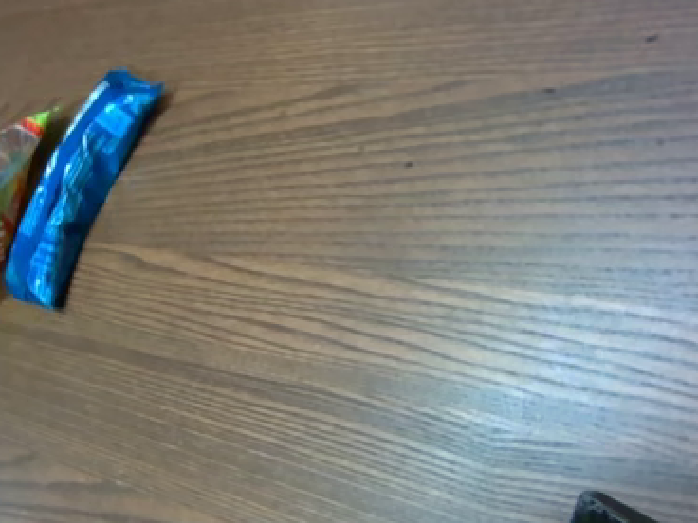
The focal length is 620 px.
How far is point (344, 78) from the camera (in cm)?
39.7
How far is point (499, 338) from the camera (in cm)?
32.2
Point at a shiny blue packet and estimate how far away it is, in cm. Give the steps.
Position in the image: (91, 152)
Edges: (24, 299), (128, 74)
Apparent span = sqrt((128 - 24)**2 + (299 - 74)**2) = 248 px
Physical span ~ 18.7 cm
Distance = focal length * physical span / apparent span = 620 * 18.7 / 248 = 46.8 cm
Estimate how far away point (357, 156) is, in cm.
38.1
